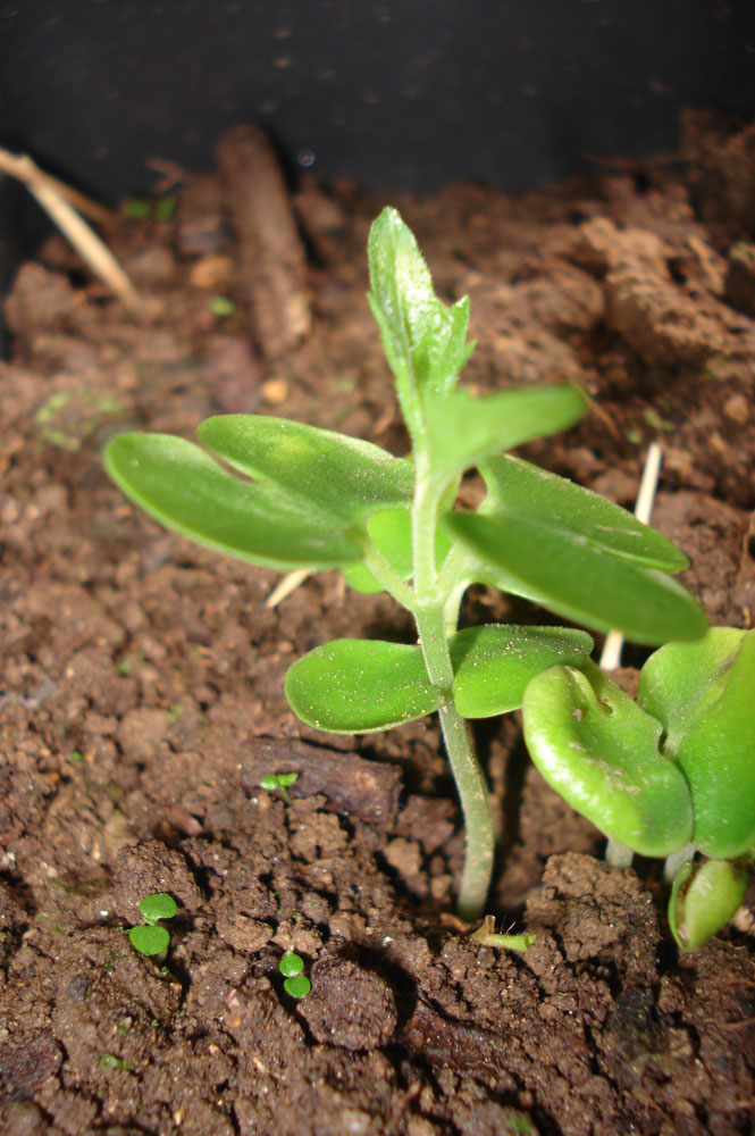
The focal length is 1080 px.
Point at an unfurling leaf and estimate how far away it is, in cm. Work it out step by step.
Location: (414, 318)
Opposite edges: (385, 209), (419, 425)
Apparent size = √((419 − 385)² + (425 − 209)²) = 219 px
True size ≈ 1.5 cm
Depth = focal length × true size / apparent size = 1080 × 1.5 / 219 = 7.4 cm
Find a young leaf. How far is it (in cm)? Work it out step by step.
Location: (263, 504)
Opposite edges: (109, 473), (404, 502)
Apparent size = √((404 − 109)² + (502 − 473)²) = 296 px
True size ≈ 2.1 cm
Depth = focal length × true size / apparent size = 1080 × 2.1 / 296 = 7.7 cm
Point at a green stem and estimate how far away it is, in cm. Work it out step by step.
Location: (449, 715)
Opposite edges: (418, 456), (479, 916)
Apparent size = √((479 − 418)² + (916 − 456)²) = 464 px
True size ≈ 3.6 cm
Depth = focal length × true size / apparent size = 1080 × 3.6 / 464 = 8.4 cm
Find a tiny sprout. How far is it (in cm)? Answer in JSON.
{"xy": [150, 927], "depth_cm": 8.8}
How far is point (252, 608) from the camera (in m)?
0.117
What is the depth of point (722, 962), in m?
0.085
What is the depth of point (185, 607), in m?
0.117
